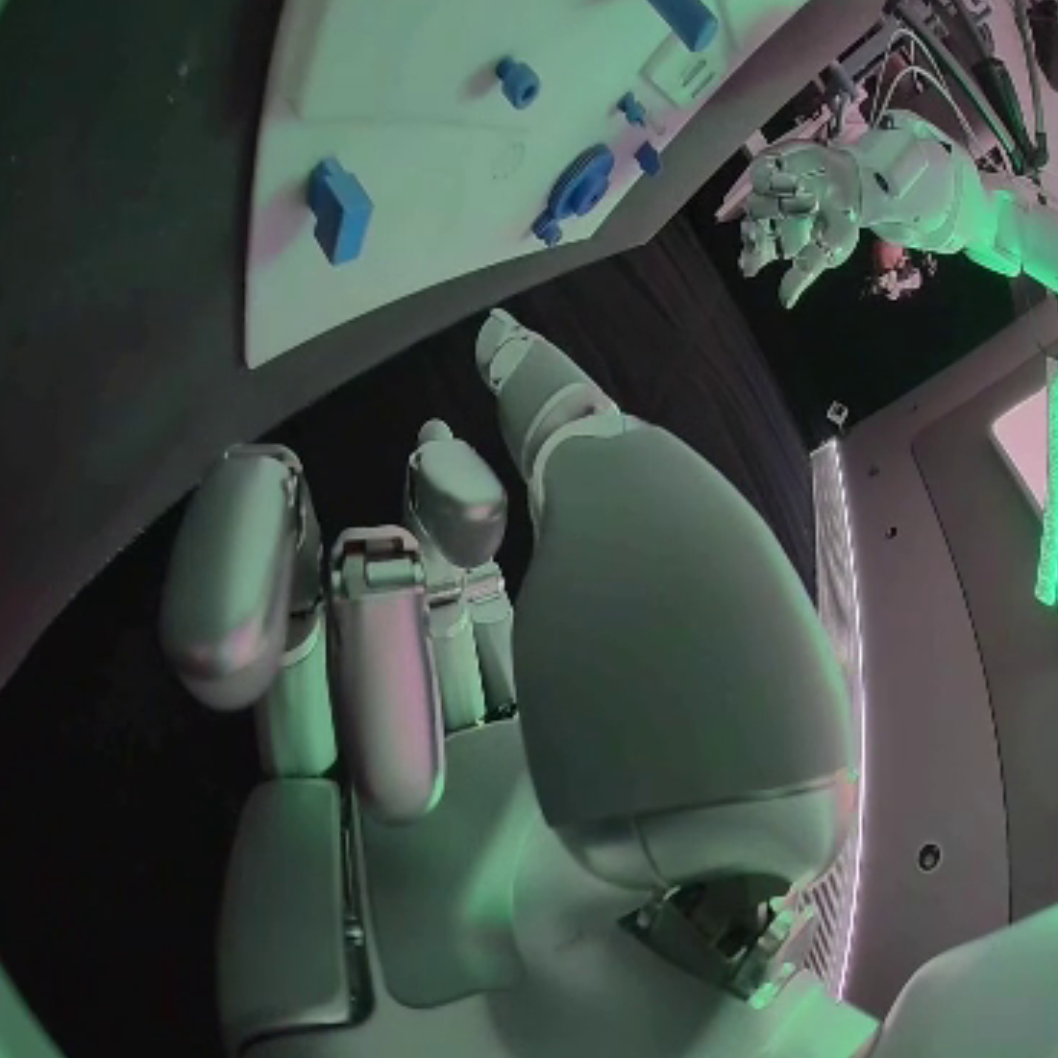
1. From the camera, how far is the small blue block? Give it in cm. Format: JSON
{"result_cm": 10.2}
2. How long is the small blue block in actual size? Give it in cm. Format: JSON
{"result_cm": 3.1}
